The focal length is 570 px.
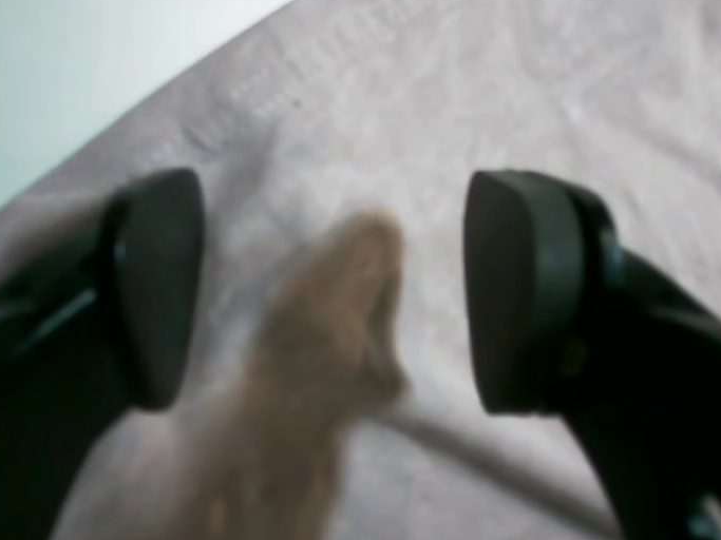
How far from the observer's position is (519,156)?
0.16 meters

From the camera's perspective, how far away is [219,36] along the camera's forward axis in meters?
0.12

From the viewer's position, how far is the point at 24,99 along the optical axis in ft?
0.36

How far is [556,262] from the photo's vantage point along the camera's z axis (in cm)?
7.9

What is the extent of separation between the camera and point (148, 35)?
0.12m

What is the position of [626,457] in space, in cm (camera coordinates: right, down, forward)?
(3.7, 2.6, 8.3)

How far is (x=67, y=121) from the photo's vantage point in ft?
0.37

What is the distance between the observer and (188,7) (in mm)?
121

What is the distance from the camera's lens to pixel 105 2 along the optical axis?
0.374ft

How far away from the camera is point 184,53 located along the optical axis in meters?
0.12
